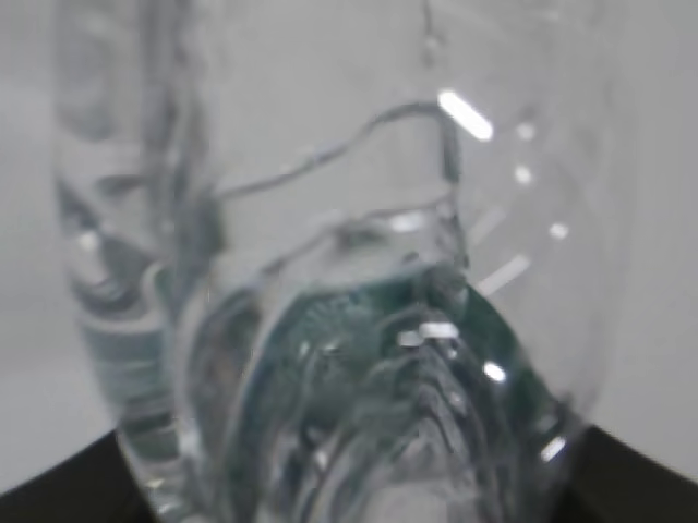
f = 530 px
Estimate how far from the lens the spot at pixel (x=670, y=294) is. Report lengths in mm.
~369 mm
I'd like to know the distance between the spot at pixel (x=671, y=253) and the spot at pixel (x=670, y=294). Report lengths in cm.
~2.9 cm
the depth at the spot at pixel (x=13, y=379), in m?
~0.287 m
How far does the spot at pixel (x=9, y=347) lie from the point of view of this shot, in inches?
~11.1 in
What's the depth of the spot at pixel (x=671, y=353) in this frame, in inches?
~14.3 in
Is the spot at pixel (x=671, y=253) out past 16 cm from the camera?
Yep
